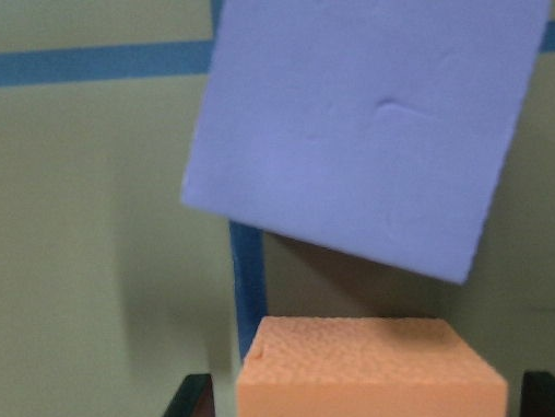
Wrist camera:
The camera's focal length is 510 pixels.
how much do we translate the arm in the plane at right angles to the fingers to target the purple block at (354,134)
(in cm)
0.6 cm left and 7.4 cm up
